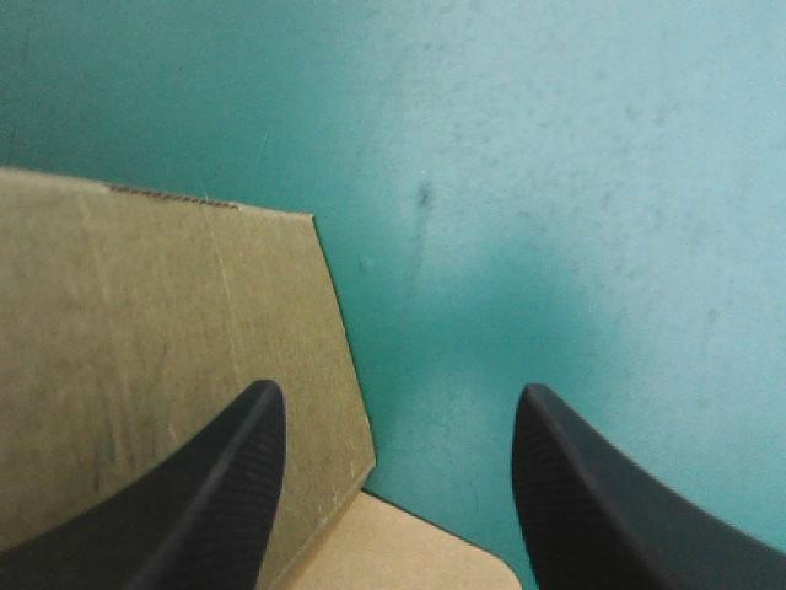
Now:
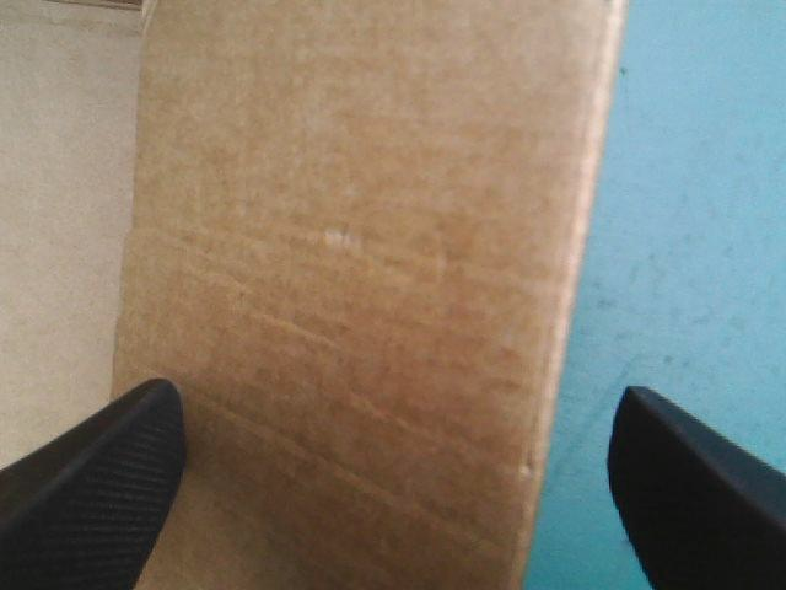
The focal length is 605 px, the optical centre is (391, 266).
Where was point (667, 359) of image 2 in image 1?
[432, 48]
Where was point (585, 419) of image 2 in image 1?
[376, 109]
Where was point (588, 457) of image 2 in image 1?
[383, 139]
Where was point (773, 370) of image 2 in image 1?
[516, 40]
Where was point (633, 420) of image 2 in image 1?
on the gripper
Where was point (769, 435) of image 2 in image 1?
[522, 95]
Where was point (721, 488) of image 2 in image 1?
on the gripper
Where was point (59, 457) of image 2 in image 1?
on the gripper
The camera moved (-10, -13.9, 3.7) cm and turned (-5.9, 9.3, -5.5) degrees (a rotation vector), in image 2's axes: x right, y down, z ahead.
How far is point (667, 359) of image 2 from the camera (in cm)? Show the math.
Same point in image 1: (432, 48)
Lens distortion: small
Without the rotation = (432, 48) rotated by (5.9, -9.3, 5.5) degrees = (358, -25)
Disparity in y = -25 - 359 = -384 px
Pixels from centre = -25 - 266 = -291 px
Depth = (focal length × move down - pixels from centre × move ahead) / disparity = (605 × (-13.9) - (-291) × 3.7) / (-384) = (-8409.5 - (-1076.7)) / (-384) = -7332.8 / (-384) = 19.1 cm
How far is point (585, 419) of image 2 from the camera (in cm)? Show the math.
Same point in image 1: (376, 109)
Lens distortion: small
Without the rotation = (376, 109) rotated by (5.9, -9.3, 5.5) degrees = (293, 32)
Disparity in y = 32 - 419 = -387 px
Pixels from centre = 32 - 266 = -234 px
Depth = (focal length × move down - pixels from centre × move ahead) / disparity = (605 × (-13.9) - (-234) × 3.7) / (-387) = (-8409.5 - (-865.8)) / (-387) = -7543.7 / (-387) = 19.5 cm
